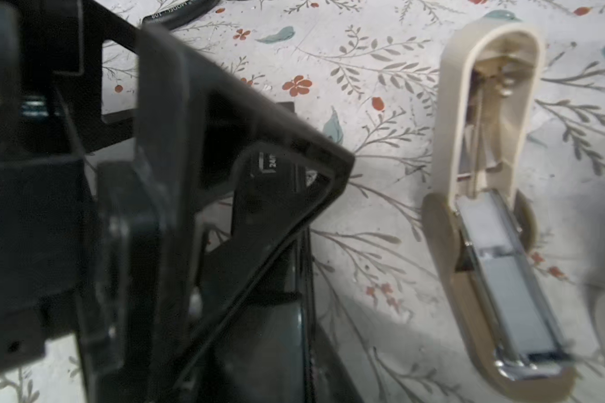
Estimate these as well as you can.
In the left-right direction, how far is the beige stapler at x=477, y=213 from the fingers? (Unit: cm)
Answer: Something like 8.0 cm right.
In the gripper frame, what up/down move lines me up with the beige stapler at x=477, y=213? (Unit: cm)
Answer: It's 2.5 cm up in the gripper's frame.
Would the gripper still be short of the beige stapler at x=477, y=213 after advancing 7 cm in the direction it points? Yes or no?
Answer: No.
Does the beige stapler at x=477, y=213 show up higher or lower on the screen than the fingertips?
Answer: The beige stapler at x=477, y=213 is higher in the 2D image.
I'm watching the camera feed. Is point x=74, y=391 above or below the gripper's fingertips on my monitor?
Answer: Point x=74, y=391 appears below the gripper's fingertips in the shot.
